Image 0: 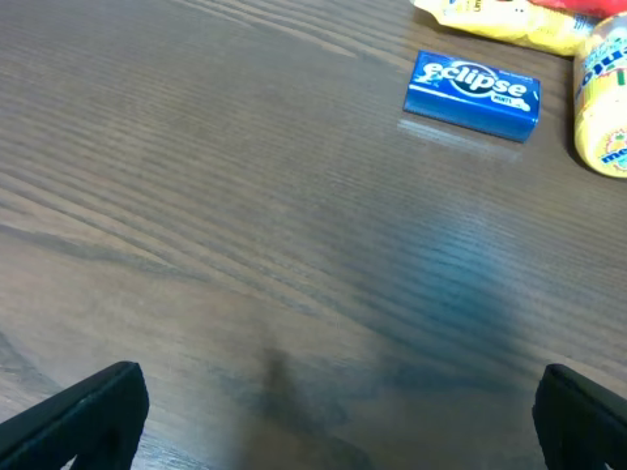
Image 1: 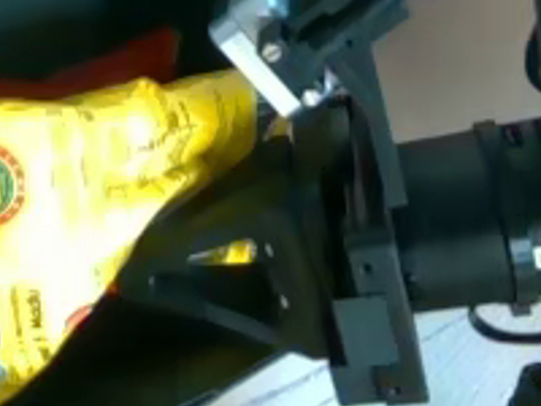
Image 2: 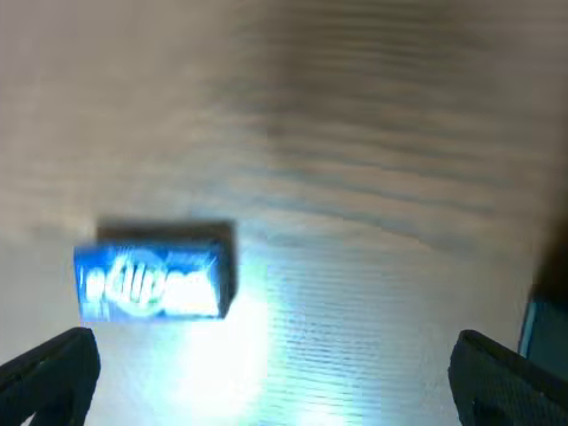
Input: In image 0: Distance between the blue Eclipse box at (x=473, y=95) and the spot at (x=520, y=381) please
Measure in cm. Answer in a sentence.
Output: The distance separating the blue Eclipse box at (x=473, y=95) and the spot at (x=520, y=381) is roughly 15.6 cm.
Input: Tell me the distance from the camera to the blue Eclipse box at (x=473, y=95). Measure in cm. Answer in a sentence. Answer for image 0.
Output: The range from the camera to the blue Eclipse box at (x=473, y=95) is 23.8 cm.
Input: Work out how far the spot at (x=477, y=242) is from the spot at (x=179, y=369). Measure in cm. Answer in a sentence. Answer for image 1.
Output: A straight line from the spot at (x=477, y=242) to the spot at (x=179, y=369) would be 12.3 cm long.
